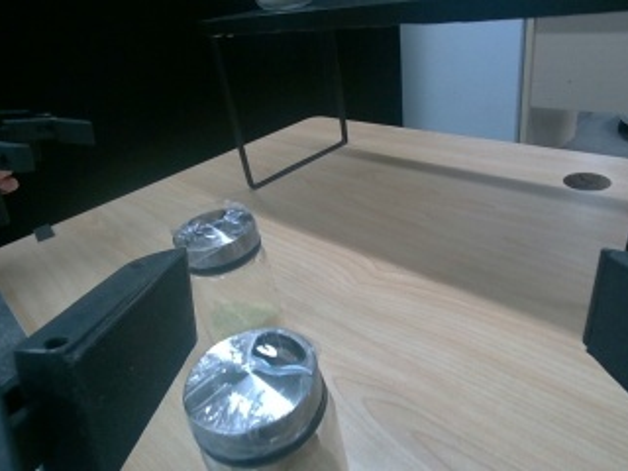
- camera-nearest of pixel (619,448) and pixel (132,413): pixel (132,413)
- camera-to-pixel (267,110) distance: 1479 mm
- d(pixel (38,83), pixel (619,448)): 1289 mm
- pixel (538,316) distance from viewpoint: 361 mm
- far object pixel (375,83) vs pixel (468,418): pixel (375,83)
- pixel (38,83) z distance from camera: 1082 mm
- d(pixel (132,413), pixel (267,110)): 1481 mm
